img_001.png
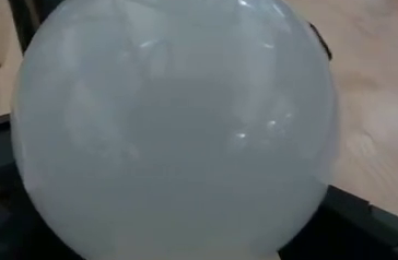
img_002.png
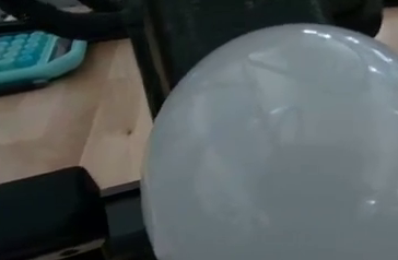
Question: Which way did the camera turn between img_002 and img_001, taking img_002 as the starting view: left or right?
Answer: right

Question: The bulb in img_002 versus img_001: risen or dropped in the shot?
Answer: dropped

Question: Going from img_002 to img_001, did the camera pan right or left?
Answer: right

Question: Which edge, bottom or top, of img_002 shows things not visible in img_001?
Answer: top

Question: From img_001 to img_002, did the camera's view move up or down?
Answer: up

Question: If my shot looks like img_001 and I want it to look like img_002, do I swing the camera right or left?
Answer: left

